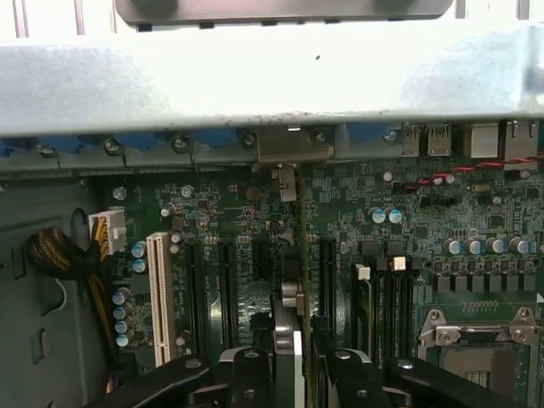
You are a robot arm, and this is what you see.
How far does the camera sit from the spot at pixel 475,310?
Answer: 21.8 centimeters
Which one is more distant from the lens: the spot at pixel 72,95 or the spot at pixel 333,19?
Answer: the spot at pixel 333,19
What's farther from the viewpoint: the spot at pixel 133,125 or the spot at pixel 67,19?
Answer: the spot at pixel 67,19
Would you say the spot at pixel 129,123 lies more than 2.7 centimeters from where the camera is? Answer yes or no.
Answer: yes
